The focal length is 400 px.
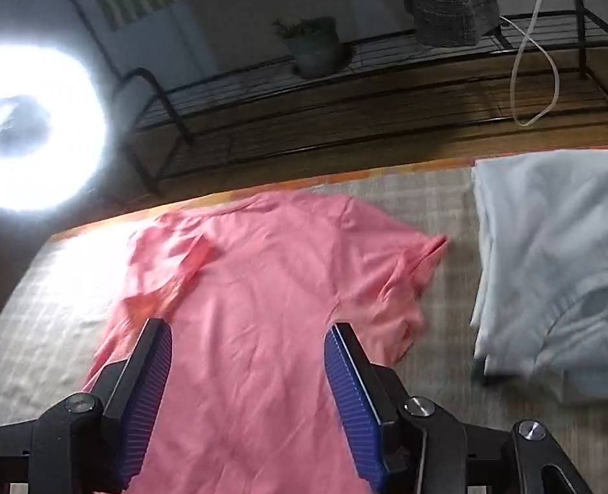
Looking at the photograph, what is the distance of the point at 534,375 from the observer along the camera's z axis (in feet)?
0.838

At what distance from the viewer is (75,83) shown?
1.647ft

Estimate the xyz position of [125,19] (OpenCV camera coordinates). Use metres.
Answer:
(-0.455, -0.607, 0.857)

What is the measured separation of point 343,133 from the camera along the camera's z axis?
112.6 centimetres

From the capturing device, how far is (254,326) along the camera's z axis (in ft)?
1.226

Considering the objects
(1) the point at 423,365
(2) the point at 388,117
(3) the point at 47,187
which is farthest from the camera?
(2) the point at 388,117

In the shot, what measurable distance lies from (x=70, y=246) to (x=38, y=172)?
0.146m

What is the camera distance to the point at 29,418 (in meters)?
0.374

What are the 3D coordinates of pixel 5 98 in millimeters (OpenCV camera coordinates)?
(-442, -222, 445)

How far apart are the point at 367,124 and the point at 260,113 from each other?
0.421 metres

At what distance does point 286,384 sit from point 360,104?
105.5 cm

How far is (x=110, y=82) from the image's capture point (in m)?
1.045

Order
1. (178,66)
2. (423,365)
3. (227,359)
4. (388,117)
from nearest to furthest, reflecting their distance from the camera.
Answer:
(423,365), (227,359), (388,117), (178,66)

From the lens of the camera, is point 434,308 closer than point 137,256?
Yes

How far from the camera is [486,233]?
32.1 centimetres

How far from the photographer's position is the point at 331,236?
418mm

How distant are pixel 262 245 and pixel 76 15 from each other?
1.006 metres

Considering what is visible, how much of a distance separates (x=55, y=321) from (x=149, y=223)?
0.204 meters

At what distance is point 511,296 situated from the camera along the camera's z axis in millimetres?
259

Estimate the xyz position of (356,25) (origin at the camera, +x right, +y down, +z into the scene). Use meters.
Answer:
(0.205, -0.746, 1.208)

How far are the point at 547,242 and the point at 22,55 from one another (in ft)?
2.238

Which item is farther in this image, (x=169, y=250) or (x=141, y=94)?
(x=141, y=94)

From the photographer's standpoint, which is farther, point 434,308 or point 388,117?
point 388,117
